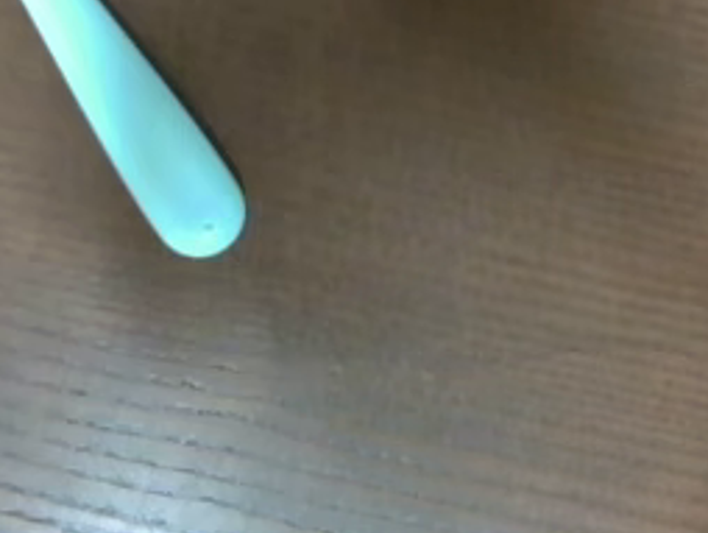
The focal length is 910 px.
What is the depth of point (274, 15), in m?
0.219
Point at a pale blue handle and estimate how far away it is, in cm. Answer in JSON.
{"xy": [171, 166], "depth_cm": 21.4}
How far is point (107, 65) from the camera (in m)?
0.213
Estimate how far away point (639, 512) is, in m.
0.233
